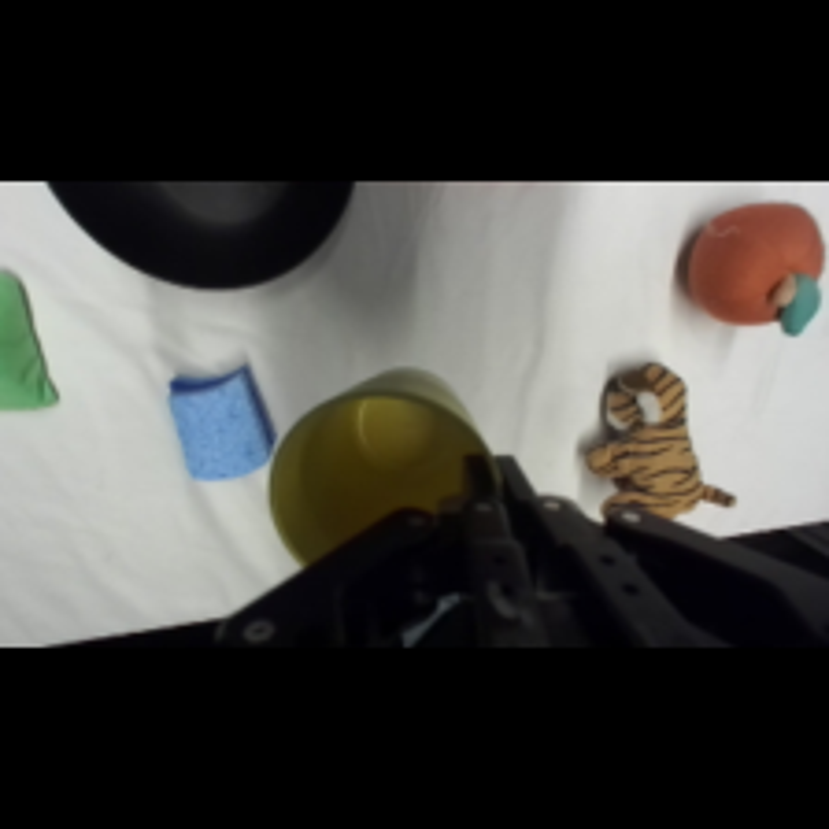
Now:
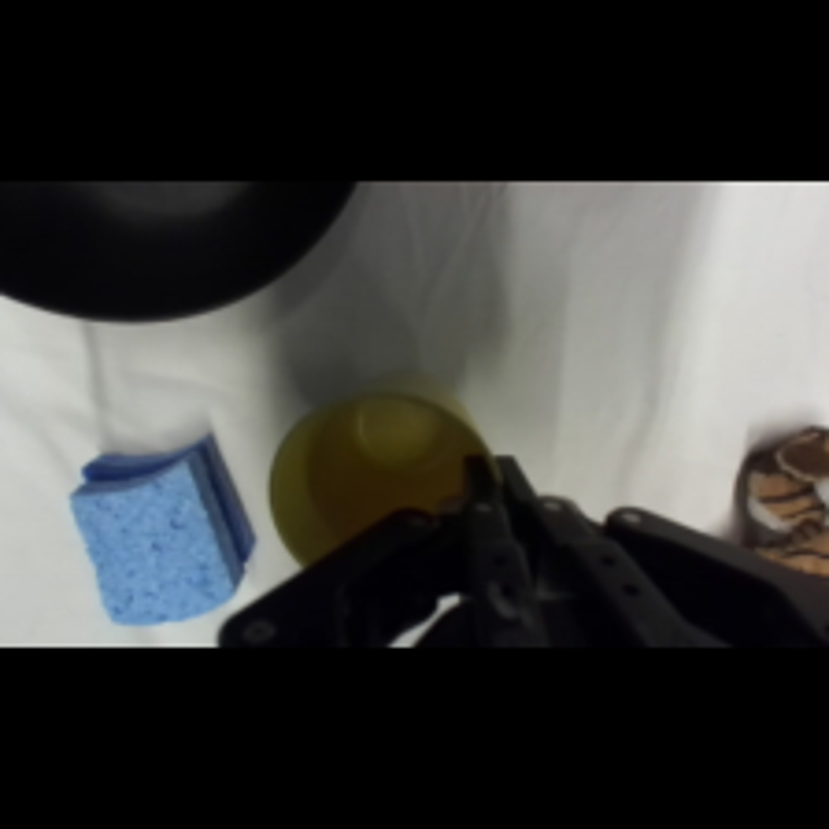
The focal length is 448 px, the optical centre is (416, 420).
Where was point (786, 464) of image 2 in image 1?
[623, 384]
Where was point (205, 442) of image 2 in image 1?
[245, 367]
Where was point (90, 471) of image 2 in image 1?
[174, 385]
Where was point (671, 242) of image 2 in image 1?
[548, 237]
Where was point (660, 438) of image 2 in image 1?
[547, 369]
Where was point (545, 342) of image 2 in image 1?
[466, 303]
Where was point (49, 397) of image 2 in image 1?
[144, 337]
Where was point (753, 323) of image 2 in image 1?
[606, 291]
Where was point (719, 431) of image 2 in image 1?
[587, 365]
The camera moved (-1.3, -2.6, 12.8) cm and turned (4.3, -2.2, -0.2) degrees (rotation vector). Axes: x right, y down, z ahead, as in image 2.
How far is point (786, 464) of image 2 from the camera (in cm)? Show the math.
Same point in image 1: (623, 384)
Lens distortion: small
Without the rotation = (623, 384) rotated by (-4.3, 2.2, 0.2) degrees = (644, 418)
Disparity in x = 644 − 786 = -142 px
Pixels from centre = 644 − 416 = 228 px
Depth = (focal length × move right − pixels from centre × move ahead) ÷ disparity = (448 × (-1.3) − 228 × 12.8) ÷ (-142) = (-582.4 − 2918.4) ÷ (-142) = -3500.8 ÷ (-142) = 24.7 cm
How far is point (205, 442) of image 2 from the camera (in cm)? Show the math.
Same point in image 1: (245, 367)
Lens distortion: small
Without the rotation = (245, 367) rotated by (-4.3, 2.2, 0.2) degrees = (266, 401)
Disparity in x = 266 − 205 = 61 px
Pixels from centre = 266 − 416 = -150 px
Depth = (focal length × move right − pixels from centre × move ahead) ÷ disparity = (448 × (-1.3) − (-150) × 12.8) ÷ 61 = (-582.4 − (-1920)) ÷ 61 = 1337.6 ÷ 61 = 21.9 cm
